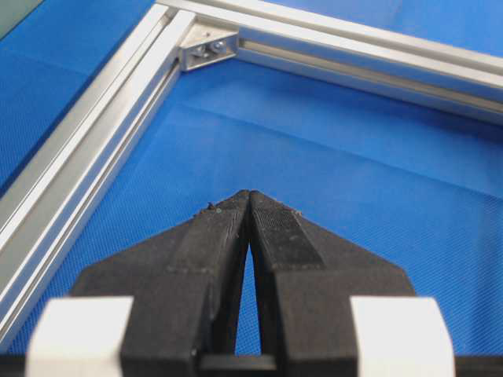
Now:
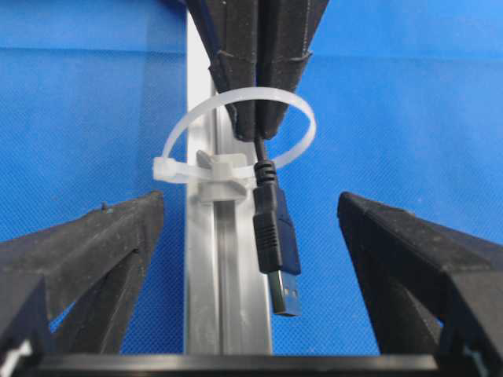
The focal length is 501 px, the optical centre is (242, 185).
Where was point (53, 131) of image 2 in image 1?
[430, 258]
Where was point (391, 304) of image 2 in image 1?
on the gripper
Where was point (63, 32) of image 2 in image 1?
[434, 163]
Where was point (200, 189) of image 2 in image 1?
out of view
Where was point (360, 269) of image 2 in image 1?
on the gripper
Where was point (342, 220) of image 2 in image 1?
on the gripper
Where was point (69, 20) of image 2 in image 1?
[439, 153]
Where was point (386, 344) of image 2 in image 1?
on the gripper
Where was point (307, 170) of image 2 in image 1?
out of view
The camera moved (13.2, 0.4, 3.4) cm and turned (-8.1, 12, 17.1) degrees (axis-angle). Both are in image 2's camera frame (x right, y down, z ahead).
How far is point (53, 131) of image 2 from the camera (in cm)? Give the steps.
Same point in image 1: (430, 258)
Lens distortion: small
With the camera's turn undone = (430, 258) rotated by (8.1, -12, -17.1) degrees = (320, 145)
Disparity in x = 320 - 53 = 267 px
Pixels from centre = 320 - 242 = 78 px
Depth = (focal length * move right - pixels from centre * move ahead) / disparity = (501 * 13.2 - 78 * 3.4) / 267 = (6613.2 - 265.2) / 267 = 6348 / 267 = 23.8 cm
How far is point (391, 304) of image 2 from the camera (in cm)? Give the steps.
Same point in image 1: it moves with the camera, so can't triangulate
Estimated depth: about 12.3 cm
